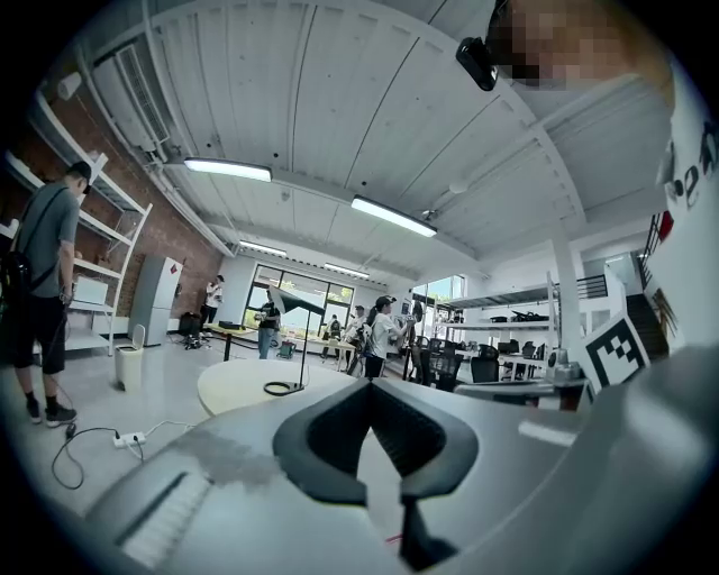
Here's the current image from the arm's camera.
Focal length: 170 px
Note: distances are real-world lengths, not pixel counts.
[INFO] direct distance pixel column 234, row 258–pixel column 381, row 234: 4.17 meters
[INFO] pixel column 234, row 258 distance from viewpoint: 4.07 meters
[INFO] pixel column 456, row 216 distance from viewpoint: 1.94 meters
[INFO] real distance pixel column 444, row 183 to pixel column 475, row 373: 1.89 meters
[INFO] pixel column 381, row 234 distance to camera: 2.74 meters
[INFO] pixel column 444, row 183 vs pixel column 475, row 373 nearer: Pixel column 475, row 373
